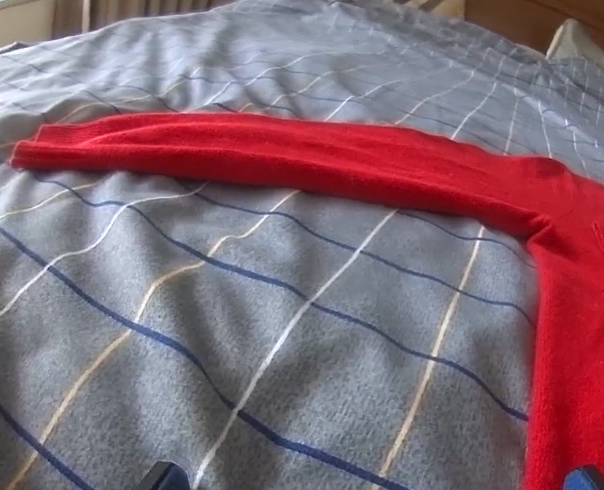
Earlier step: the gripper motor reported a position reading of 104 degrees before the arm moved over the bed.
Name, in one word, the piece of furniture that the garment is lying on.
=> Bed
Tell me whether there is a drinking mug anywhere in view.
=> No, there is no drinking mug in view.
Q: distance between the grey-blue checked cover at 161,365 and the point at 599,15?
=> About 1.925 m
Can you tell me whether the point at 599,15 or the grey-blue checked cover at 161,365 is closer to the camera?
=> The grey-blue checked cover
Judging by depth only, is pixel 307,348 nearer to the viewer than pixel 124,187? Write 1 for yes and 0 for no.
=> 1
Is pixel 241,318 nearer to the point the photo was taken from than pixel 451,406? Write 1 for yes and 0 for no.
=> 0
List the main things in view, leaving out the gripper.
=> Red knitted garment, grey checked cover, bed
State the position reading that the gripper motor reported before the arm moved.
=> The gripper motor reported a position reading of 104 degrees.
